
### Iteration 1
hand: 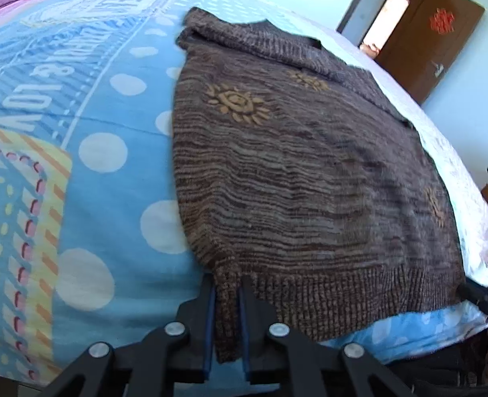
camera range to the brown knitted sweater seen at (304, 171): 17 cm

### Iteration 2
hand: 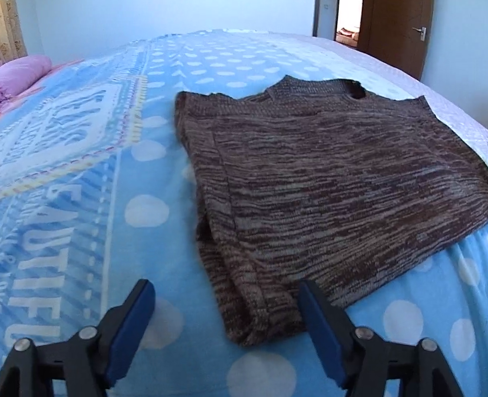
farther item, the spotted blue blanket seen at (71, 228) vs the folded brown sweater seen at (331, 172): the folded brown sweater
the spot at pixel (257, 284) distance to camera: 11 cm
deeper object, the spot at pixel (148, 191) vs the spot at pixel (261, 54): the spot at pixel (261, 54)
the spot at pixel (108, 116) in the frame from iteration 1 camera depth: 14 cm
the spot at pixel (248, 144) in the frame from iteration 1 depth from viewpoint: 16 cm

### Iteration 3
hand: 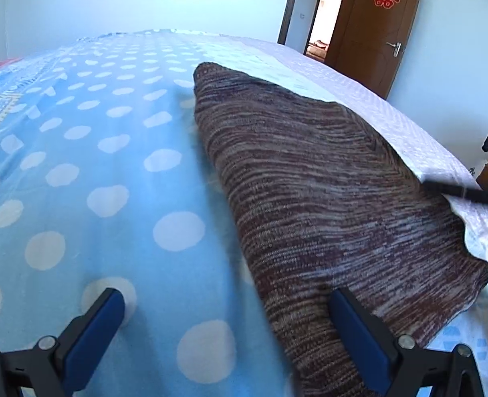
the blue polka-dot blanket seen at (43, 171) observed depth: 16 cm
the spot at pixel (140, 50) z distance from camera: 50 cm
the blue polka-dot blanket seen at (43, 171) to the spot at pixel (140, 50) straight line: 50 cm
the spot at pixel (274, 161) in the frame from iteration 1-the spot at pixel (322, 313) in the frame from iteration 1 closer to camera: the spot at pixel (322, 313) in the frame from iteration 1
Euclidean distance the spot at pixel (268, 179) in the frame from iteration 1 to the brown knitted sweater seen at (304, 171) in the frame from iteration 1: 3 cm

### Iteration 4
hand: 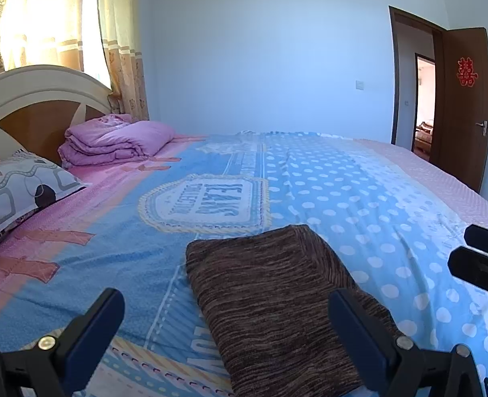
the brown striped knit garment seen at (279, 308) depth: 26 cm
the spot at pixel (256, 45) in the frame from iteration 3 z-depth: 86 cm
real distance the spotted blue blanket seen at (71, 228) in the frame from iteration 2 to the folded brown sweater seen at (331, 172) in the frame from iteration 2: 19 cm
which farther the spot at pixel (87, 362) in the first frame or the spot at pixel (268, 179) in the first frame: the spot at pixel (268, 179) in the first frame
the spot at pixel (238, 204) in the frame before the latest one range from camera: 14 cm
